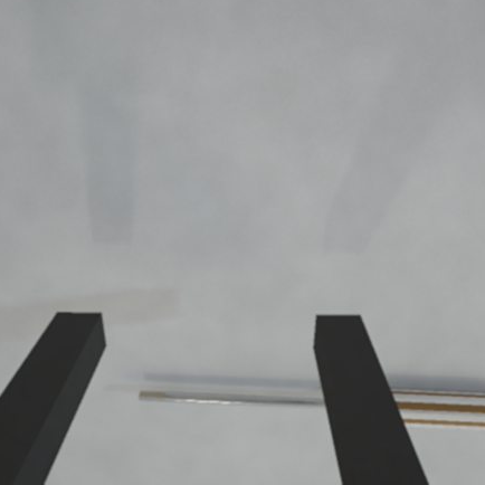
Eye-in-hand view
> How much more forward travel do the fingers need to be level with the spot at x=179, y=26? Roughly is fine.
It's 3cm.
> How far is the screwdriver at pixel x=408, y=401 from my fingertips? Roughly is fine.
I estimate 9cm.
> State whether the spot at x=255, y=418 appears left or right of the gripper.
The answer is right.
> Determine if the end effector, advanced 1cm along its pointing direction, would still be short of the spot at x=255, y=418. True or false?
true
